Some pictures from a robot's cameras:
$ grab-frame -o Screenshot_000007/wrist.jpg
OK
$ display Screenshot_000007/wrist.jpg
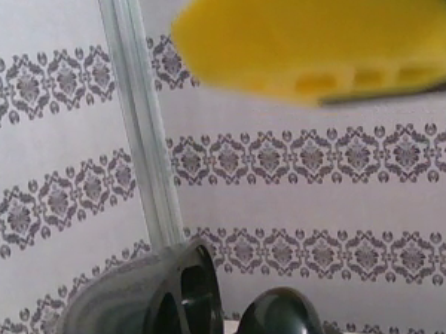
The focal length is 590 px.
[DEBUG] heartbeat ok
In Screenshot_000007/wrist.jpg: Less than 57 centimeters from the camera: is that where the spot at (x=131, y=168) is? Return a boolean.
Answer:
False
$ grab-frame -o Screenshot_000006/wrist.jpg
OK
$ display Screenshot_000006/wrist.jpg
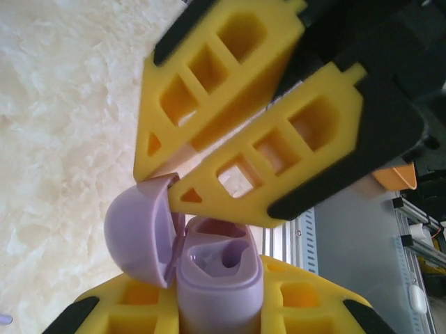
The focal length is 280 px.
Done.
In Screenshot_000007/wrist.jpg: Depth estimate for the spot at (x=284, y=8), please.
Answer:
12.9 centimeters.
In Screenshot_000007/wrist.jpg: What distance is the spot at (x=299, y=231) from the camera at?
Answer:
76.5 centimeters.
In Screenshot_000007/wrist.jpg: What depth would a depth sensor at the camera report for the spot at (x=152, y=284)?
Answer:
6.9 centimeters.
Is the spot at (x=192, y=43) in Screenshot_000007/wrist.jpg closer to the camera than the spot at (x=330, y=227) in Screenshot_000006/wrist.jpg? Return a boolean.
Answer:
True
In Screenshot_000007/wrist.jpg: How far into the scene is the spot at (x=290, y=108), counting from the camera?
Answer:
72.7 centimeters.
